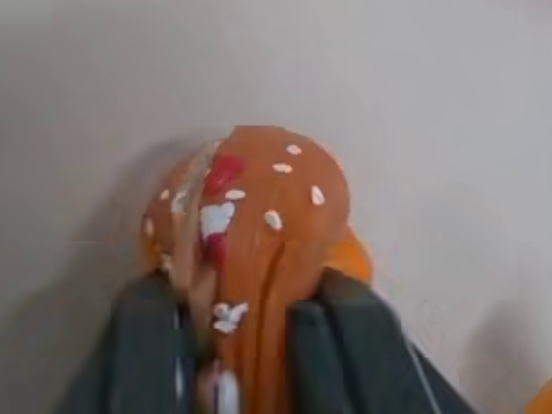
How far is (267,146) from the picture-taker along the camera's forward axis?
93 mm

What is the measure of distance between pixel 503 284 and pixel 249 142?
0.113 m

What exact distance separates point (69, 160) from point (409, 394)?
0.202ft

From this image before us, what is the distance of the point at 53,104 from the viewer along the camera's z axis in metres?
0.106

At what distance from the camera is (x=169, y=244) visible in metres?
0.084

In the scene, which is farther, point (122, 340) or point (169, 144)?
point (169, 144)

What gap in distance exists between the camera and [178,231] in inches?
3.25

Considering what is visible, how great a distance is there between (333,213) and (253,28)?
0.234 ft

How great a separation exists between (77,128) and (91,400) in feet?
0.179

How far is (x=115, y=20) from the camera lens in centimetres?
12.1

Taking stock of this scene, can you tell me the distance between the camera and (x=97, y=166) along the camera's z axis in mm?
108

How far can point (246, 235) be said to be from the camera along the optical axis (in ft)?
0.258

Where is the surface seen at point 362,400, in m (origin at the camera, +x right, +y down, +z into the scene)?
(0.008, 0.017, 0.066)

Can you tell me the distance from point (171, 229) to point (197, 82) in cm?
5.2

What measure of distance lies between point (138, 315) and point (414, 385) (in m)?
0.028

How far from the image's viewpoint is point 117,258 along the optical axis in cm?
10.5

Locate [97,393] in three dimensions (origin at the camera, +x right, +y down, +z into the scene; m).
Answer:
(-0.017, 0.017, 0.065)

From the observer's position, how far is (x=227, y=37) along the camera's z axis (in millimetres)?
141

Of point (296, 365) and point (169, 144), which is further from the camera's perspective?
point (169, 144)

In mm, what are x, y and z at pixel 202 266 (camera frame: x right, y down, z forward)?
(-8, 6, 78)
